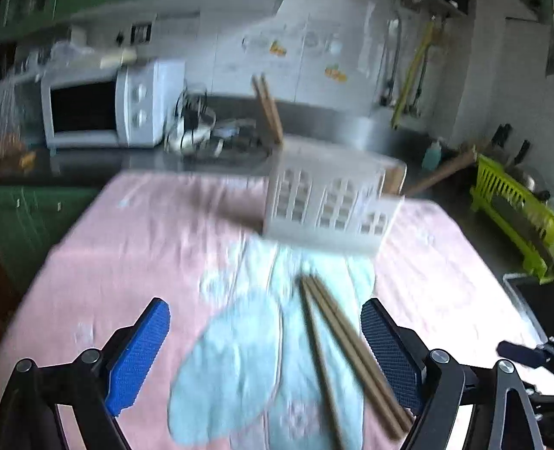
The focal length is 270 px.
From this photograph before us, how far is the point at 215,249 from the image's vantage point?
1.172 ft

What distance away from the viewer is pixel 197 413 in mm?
177

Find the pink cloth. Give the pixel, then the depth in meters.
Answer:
[143, 252], 0.324 meters

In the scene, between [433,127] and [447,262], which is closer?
[447,262]

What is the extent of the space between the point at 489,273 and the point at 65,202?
1021 millimetres

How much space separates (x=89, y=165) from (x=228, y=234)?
485mm

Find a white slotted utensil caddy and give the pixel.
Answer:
[332, 205]

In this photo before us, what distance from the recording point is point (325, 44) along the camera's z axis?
836 millimetres

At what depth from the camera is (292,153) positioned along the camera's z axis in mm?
316

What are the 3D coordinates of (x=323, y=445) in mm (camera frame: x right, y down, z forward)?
(43, 192, 169)

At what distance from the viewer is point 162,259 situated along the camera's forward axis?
32.0 cm

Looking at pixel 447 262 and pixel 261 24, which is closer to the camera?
pixel 447 262

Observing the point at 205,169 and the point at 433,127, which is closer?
the point at 205,169

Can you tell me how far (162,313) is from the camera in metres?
0.103

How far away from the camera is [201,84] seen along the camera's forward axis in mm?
891

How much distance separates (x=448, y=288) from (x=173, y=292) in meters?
0.406

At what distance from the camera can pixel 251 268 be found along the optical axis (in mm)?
340

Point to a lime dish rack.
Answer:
[521, 218]

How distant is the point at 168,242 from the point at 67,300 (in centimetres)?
16.6

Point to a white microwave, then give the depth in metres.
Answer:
(108, 108), 0.581 metres

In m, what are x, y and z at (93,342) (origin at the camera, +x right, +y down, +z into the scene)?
(-0.186, 0.120, 0.203)
